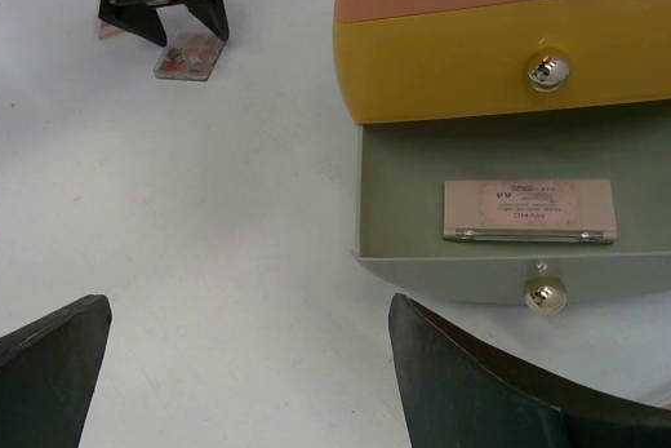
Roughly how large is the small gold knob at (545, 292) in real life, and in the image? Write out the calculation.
Actual span ~ 2.1 cm
Opposite edges: (545, 278), (545, 314)
Span in pixels = 314 - 278 = 36 px
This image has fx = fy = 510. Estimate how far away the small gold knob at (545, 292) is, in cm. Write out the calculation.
Depth = focal length * actual span / span in pixels = 510 * 2.1 / 36 = 29.8 cm
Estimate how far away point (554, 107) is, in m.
0.30
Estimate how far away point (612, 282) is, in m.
0.28
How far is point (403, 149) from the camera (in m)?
0.36
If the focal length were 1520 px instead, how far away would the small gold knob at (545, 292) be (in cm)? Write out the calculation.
Depth = focal length * actual span / span in pixels = 1520 * 2.1 / 36 = 88.7 cm
